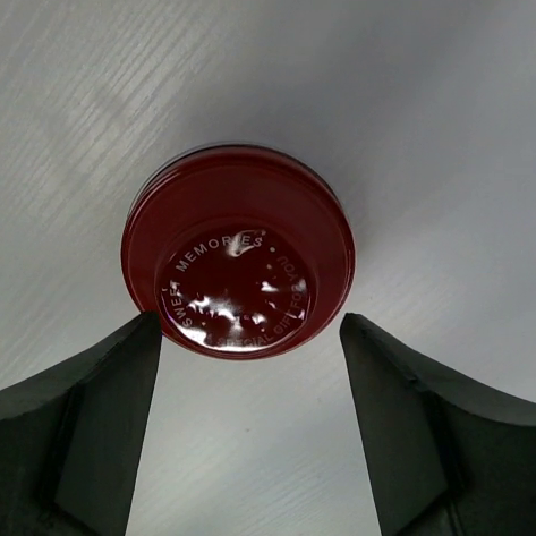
[request] Where is the red lid near (236, 264) left-right relative to the gripper fingers, and how far (centimetres)?
[reply] left 0.6 centimetres
[request] Measured only along the gripper's pointing direction, how far away from the fingertips is the red lid near (236, 264) (centimetres)?
[reply] ~1.0 centimetres
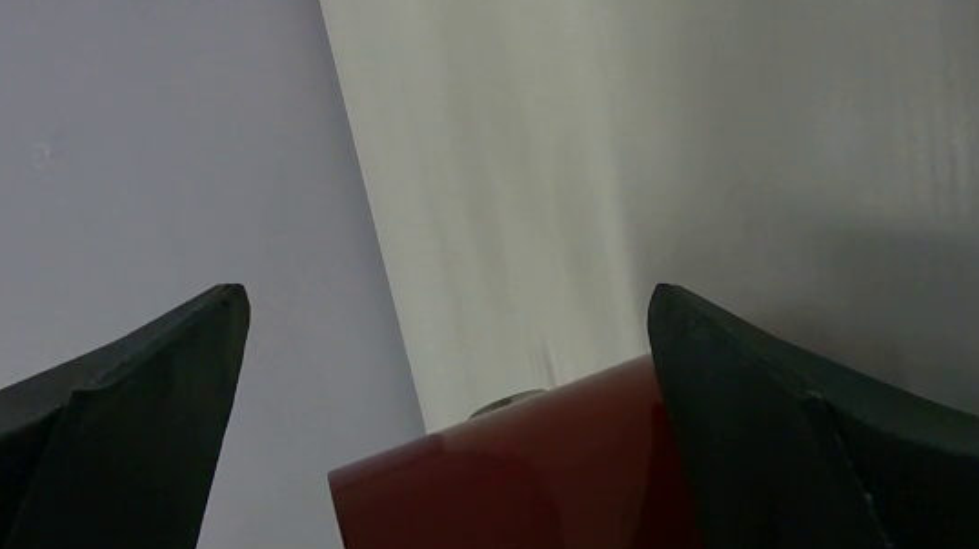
[request] Where is the box near (545, 506) left-right relative to the gripper fingers, and how far (centimetres)?
[reply] right 1.7 centimetres
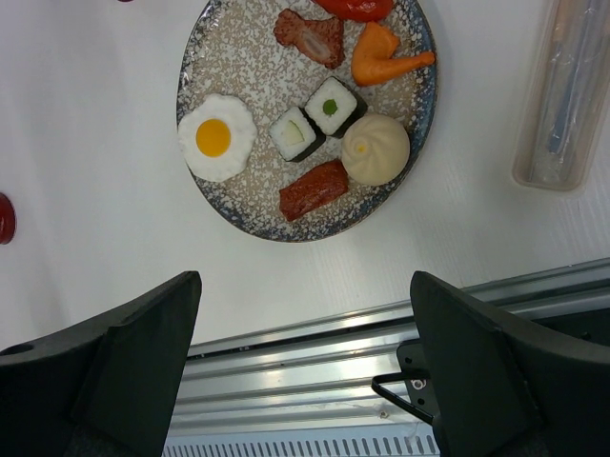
[request] Where is the speckled plate near (238, 71) left-right relative to the gripper fingers, and how far (centimetres)?
[reply] left 7.0 centimetres
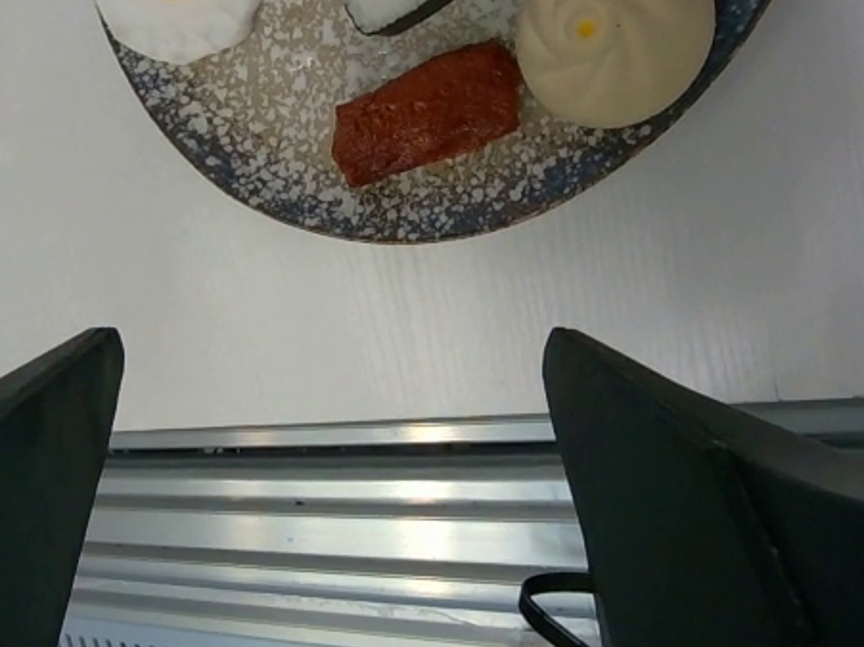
[request] Where is the plate near (294, 100) left-right relative to the gripper fingers, and how far (centimetres)?
[reply] left 1.6 centimetres
